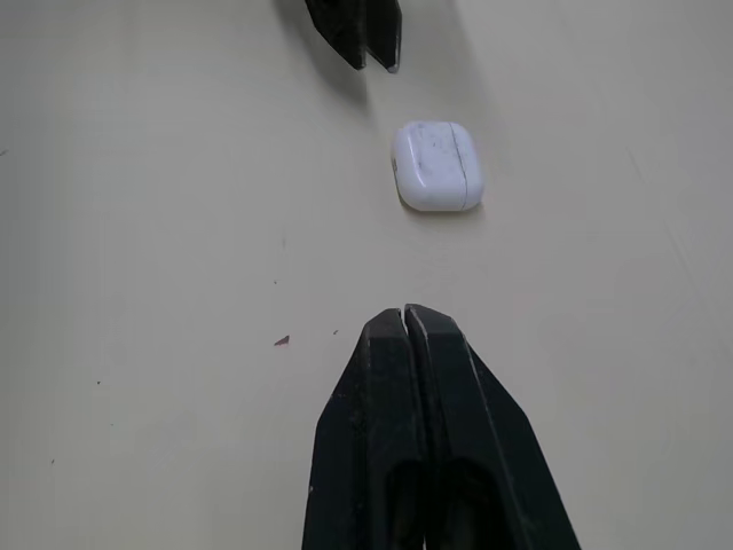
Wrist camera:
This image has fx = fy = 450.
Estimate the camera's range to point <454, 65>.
277mm or so.
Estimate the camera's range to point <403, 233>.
212mm or so.
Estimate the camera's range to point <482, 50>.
290mm or so.
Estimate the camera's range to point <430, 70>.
269mm or so.
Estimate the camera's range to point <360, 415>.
66mm or so.
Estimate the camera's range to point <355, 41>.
231mm or so.
